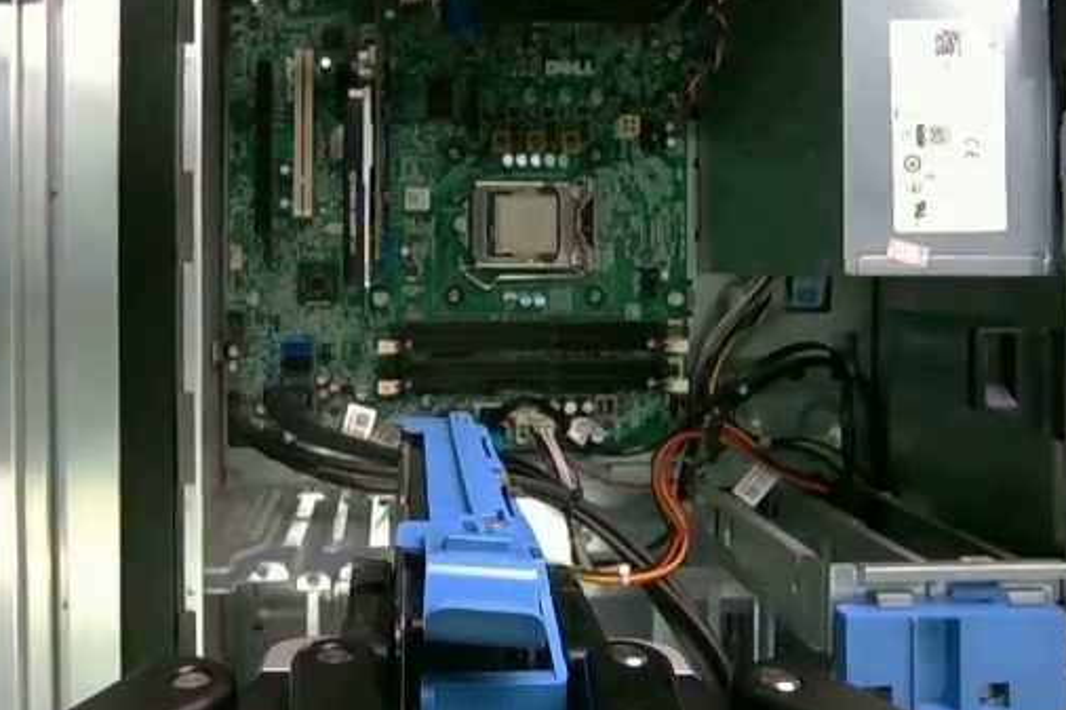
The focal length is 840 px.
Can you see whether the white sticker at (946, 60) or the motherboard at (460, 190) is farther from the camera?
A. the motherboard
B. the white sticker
A. the motherboard
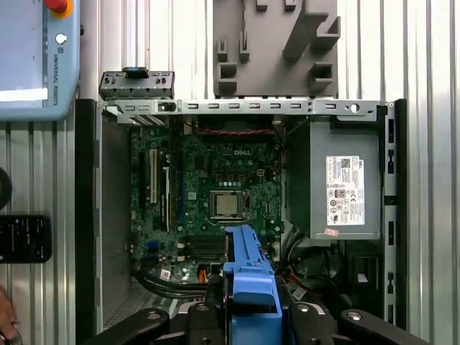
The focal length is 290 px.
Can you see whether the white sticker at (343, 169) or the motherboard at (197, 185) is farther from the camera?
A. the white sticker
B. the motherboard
B. the motherboard
